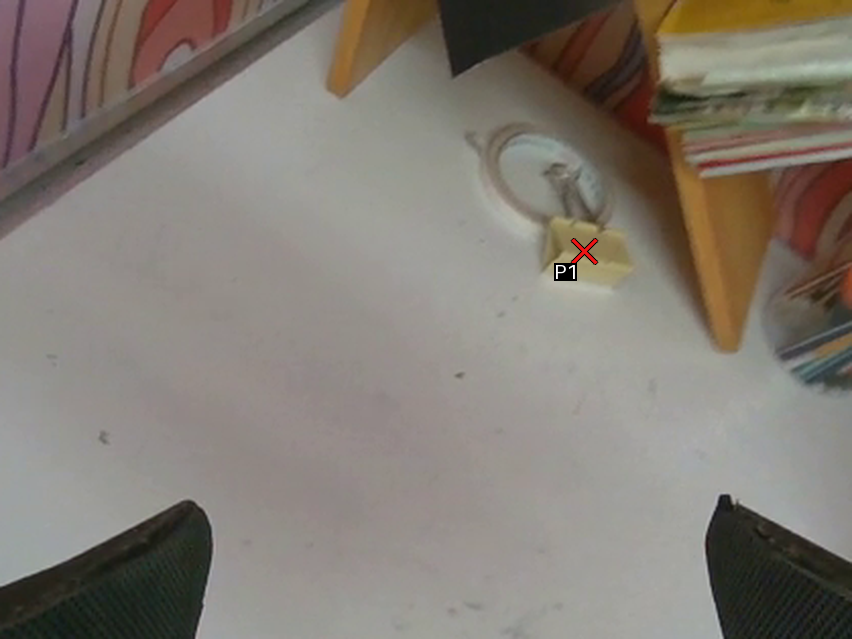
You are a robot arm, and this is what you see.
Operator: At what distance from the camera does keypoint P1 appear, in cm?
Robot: 47.3 centimeters from the camera.
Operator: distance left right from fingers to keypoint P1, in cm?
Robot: Close to 7.3 centimeters to the right.
